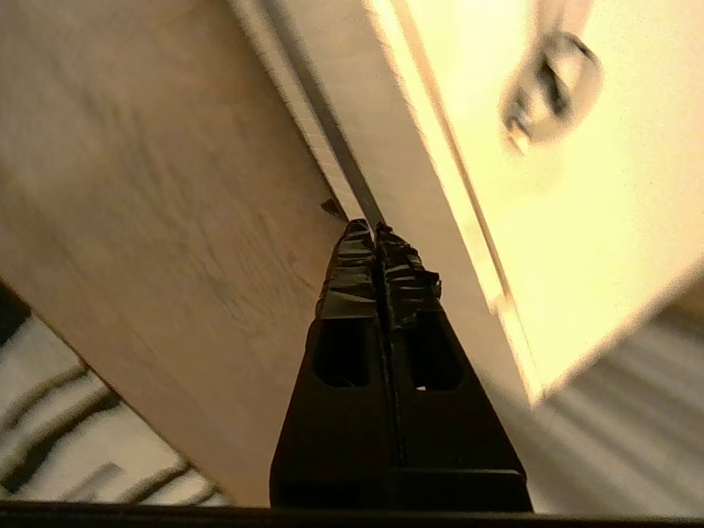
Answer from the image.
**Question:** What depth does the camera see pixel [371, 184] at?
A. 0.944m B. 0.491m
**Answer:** B

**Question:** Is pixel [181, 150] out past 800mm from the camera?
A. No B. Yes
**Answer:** A

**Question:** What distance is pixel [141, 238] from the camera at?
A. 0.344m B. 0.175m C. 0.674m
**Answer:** C

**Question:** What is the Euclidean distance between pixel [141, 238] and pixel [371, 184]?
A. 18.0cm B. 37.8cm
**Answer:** B

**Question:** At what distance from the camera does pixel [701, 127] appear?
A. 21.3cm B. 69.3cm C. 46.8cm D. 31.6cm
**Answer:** C

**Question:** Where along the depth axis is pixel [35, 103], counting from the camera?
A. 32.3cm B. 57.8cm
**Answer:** B

